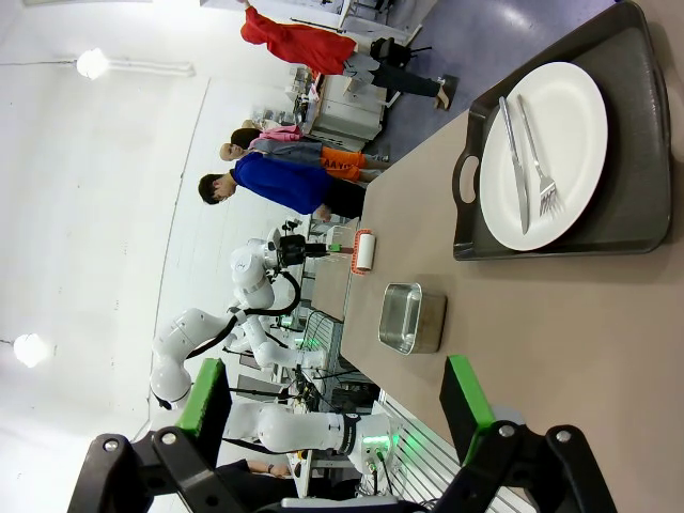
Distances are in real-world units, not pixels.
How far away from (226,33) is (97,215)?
272.1 centimetres

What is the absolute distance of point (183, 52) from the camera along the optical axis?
13.495 feet

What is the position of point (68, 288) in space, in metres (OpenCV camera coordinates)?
(-3.502, 0.316, 4.095)

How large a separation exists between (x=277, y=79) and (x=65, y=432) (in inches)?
221.51

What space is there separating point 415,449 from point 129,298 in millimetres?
4452

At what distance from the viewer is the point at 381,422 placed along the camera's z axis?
109.3cm

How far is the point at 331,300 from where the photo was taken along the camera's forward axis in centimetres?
244.6

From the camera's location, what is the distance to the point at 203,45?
400.4cm

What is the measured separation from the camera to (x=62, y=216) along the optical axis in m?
4.056

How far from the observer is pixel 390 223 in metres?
1.029

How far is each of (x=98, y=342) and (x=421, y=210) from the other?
485.1 centimetres

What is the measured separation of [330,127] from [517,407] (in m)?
3.905

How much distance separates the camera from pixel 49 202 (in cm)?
398.6

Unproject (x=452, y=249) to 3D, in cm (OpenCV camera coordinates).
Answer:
(19.6, -2.5, 67.9)

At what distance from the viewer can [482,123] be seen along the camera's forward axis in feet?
2.007

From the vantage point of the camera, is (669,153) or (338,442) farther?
(338,442)

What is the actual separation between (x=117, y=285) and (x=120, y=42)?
308.8 cm

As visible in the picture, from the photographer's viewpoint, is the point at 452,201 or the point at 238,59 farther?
the point at 238,59

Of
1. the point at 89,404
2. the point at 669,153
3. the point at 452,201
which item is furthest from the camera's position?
the point at 89,404

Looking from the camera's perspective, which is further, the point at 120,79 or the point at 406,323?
the point at 120,79

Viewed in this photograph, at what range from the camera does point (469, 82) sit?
7.238ft

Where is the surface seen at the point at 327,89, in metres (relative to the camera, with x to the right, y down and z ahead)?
(-0.158, -1.751, 3.648)

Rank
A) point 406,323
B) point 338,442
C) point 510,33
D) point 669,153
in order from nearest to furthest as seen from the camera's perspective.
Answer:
1. point 669,153
2. point 406,323
3. point 338,442
4. point 510,33
